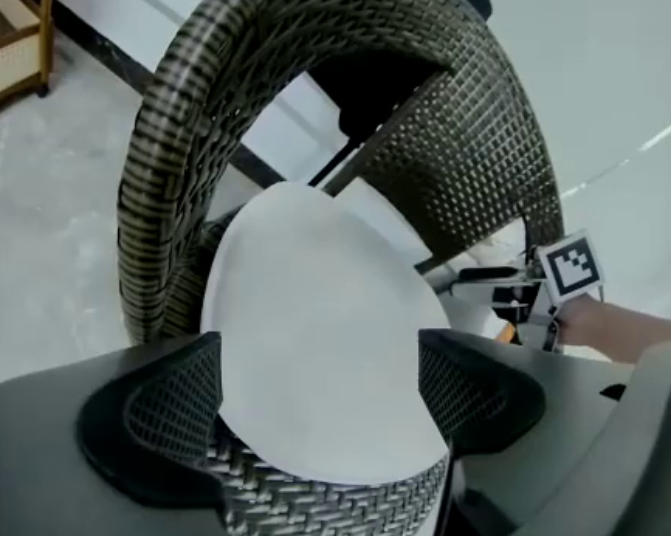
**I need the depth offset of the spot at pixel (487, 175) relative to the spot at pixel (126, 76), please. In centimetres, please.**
-7.1 centimeters.

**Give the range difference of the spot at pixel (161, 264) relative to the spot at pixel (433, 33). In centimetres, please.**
-6.8 centimeters.

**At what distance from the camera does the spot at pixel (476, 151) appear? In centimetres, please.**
27.2 centimeters.

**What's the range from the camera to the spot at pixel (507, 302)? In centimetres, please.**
26.8 centimeters.

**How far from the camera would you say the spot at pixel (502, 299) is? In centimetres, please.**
27.1 centimeters.

